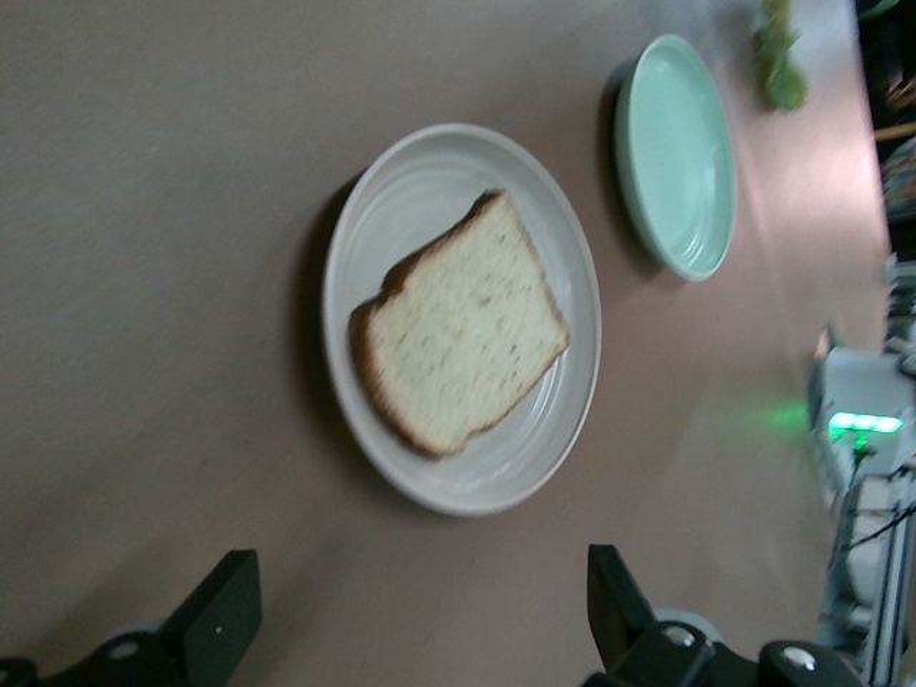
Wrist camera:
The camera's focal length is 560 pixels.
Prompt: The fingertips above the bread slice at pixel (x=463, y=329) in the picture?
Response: no

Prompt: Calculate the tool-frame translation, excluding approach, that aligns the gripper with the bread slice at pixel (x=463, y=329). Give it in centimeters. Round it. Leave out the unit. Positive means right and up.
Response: 1, 6

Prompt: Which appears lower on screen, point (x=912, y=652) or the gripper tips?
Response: point (x=912, y=652)

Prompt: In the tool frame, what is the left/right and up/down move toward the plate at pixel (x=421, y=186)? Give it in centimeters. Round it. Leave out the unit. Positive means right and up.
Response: -1, 14

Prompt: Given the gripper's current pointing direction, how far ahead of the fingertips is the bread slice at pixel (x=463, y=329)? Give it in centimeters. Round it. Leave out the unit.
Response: 13

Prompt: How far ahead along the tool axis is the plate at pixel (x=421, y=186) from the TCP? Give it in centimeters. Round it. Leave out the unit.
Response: 14

